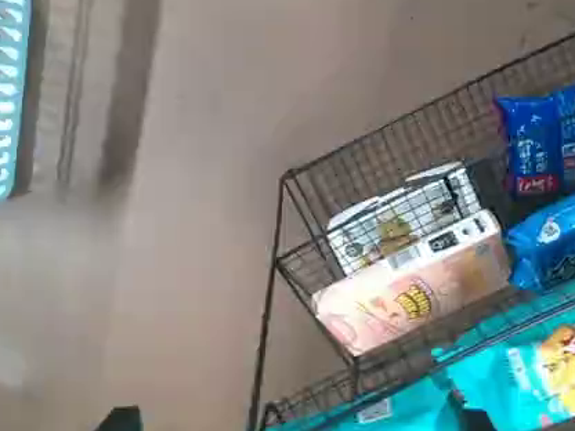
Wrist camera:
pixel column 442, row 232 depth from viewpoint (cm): 40.6
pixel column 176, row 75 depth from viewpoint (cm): 61.1
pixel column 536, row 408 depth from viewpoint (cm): 21.8
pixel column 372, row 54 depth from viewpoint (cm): 57.0
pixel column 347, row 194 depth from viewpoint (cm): 60.2
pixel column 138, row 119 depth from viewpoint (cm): 62.8
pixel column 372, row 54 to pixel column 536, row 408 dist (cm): 43.5
